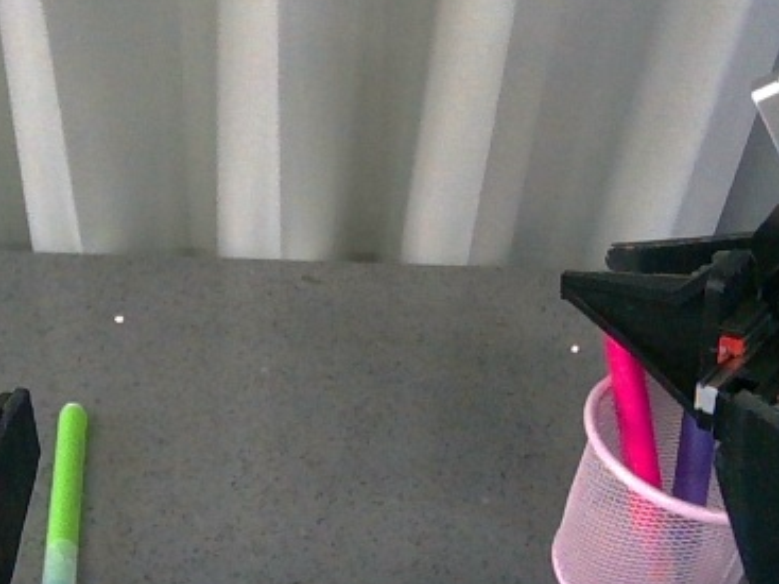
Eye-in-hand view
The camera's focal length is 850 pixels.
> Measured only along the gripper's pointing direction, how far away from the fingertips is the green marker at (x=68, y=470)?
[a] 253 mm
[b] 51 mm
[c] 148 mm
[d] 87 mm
[a]
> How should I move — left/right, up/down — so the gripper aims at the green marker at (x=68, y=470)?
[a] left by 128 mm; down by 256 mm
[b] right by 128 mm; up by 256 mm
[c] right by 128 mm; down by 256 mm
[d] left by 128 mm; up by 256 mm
[a]
